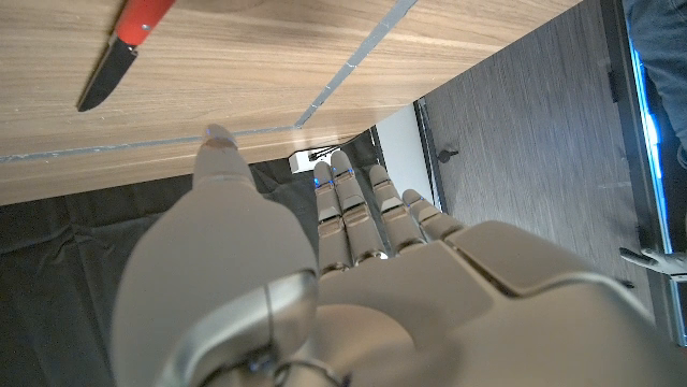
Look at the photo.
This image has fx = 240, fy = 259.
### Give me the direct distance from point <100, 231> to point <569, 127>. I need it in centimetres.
Best guess: 175.6 centimetres.

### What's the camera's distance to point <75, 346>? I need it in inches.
Point <75, 346> sits about 18.5 inches away.

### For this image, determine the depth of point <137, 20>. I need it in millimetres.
132 millimetres from the camera.

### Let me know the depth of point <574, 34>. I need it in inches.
Maybe 41.6 inches.

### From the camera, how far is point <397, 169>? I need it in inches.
I'd say 65.9 inches.

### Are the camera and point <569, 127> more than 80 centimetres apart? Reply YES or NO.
YES

